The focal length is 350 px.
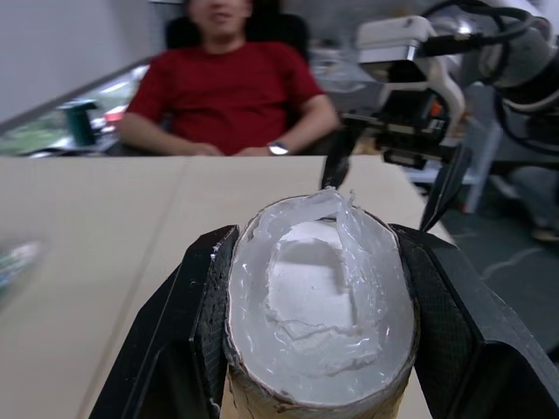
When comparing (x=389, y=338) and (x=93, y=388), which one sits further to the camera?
(x=93, y=388)

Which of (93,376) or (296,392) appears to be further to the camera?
(93,376)

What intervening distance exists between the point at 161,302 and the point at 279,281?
0.027m

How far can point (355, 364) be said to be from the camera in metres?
0.068

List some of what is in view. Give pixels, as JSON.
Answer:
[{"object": "red shirt", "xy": [229, 87]}]

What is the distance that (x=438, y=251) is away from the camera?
75mm

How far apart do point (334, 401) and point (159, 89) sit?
1.033 metres

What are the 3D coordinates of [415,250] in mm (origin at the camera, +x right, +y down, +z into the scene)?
(31, 9, 80)

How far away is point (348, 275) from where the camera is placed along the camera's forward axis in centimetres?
8.4

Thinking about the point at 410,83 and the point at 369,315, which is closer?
the point at 369,315

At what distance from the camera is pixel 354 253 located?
0.088m

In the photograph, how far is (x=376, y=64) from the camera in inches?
8.98

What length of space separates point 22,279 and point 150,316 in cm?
39.7

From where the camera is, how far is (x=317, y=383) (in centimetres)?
6.6

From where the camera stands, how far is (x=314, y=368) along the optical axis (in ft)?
0.222

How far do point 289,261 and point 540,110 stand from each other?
13.58 inches

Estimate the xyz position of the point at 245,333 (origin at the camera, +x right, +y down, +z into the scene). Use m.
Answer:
(-0.007, 0.026, 0.072)

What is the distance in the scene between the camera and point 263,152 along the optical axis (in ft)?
2.975
